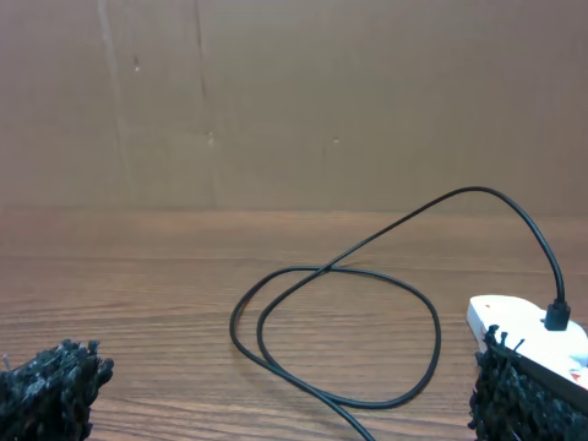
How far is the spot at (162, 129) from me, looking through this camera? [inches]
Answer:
24.1 in from the camera.
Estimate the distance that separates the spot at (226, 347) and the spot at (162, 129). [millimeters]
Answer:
It comes to 385 mm.
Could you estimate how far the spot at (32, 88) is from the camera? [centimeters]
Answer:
I'd estimate 60.3 cm.
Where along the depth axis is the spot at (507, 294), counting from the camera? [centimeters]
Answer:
Roughly 43.1 cm from the viewpoint.
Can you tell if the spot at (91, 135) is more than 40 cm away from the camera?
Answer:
Yep
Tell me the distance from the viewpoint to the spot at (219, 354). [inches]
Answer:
Close to 14.1 in.
